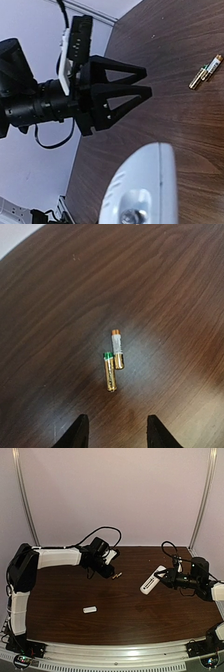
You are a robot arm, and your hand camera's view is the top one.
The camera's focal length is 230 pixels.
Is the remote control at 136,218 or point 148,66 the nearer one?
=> The remote control at 136,218, by the look of it.
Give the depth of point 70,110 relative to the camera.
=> That's 301 mm.
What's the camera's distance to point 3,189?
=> Close to 764 mm.
